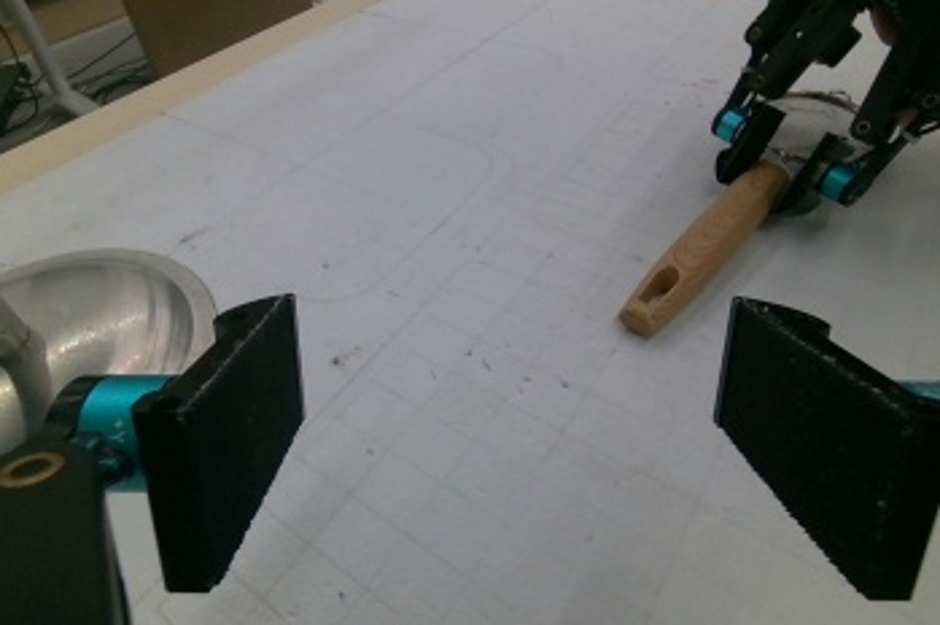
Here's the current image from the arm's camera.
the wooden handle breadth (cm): 2
